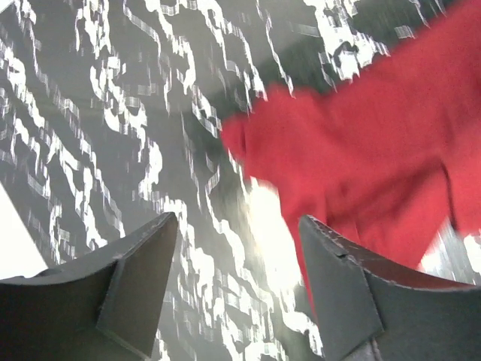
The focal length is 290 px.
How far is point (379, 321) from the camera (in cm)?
6.5
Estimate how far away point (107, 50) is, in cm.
35.8
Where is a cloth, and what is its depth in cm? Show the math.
Position in the image: (376, 157)
Opposite edges: (355, 79), (428, 245)
Apparent span = sqrt((428 - 355)^2 + (245 - 79)^2) = 181 px
True span ≈ 19.7 cm
Depth = focal length * true span / apparent span = 290 * 19.7 / 181 = 31.6 cm
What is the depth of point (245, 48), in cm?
32.4
